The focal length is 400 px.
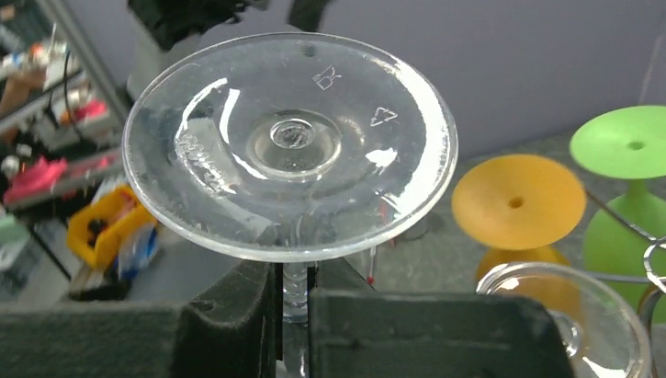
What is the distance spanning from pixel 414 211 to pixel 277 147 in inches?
1.31

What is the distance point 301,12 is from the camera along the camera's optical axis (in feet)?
0.76

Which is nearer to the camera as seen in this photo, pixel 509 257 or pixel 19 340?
pixel 19 340

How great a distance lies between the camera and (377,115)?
0.315 ft

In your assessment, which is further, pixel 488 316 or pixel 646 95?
pixel 646 95

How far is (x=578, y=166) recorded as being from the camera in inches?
29.69

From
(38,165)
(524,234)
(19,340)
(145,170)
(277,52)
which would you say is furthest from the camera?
(38,165)

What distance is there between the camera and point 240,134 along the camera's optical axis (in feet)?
0.29

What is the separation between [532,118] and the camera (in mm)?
847

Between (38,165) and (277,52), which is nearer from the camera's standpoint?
(277,52)

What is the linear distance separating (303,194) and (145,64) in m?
0.44

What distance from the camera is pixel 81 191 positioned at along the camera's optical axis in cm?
125.4

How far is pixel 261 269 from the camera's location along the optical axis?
9.5cm

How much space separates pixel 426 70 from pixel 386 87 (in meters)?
0.70

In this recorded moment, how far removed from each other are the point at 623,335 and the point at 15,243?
3.03 metres

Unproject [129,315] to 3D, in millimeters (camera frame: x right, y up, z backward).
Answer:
(-17, -10, -33)

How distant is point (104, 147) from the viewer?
1.39 m

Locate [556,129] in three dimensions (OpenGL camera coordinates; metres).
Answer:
(0.484, 0.130, -0.872)

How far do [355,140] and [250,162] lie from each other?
2.4 centimetres

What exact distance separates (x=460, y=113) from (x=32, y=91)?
3.006ft

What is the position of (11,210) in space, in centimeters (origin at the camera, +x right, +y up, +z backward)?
(-105.3, -6.9, -126.0)

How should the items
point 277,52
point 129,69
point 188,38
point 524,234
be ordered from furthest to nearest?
point 129,69
point 188,38
point 524,234
point 277,52

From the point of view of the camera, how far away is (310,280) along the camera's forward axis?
3.54 inches
